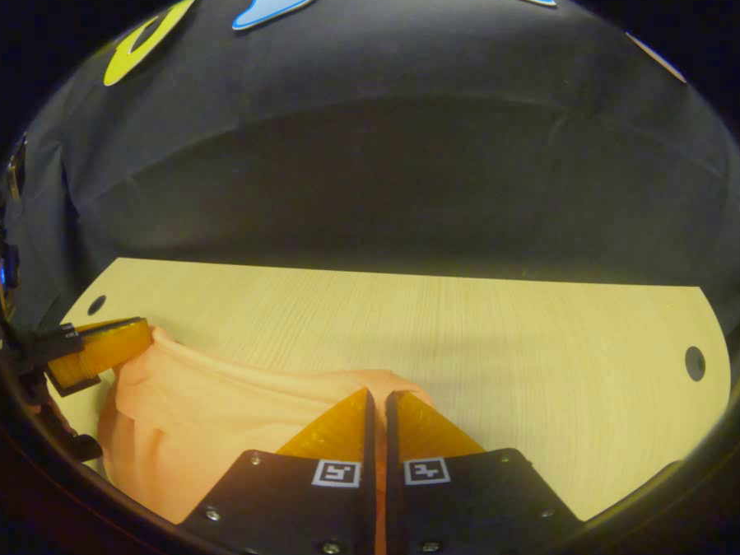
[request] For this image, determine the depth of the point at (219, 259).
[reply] 34.2cm
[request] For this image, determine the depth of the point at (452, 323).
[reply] 21.0cm
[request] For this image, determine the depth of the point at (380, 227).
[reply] 25.7cm
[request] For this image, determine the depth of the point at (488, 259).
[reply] 25.2cm
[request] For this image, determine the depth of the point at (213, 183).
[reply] 26.2cm
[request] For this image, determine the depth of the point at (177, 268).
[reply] 33.1cm
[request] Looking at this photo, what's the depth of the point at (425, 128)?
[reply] 18.3cm
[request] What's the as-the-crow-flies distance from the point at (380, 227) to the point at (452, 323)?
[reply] 12.4cm
